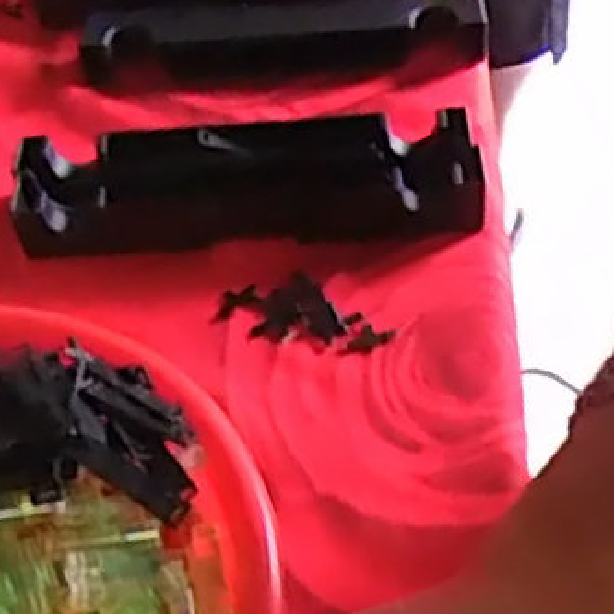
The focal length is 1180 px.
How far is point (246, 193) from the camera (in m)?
0.48
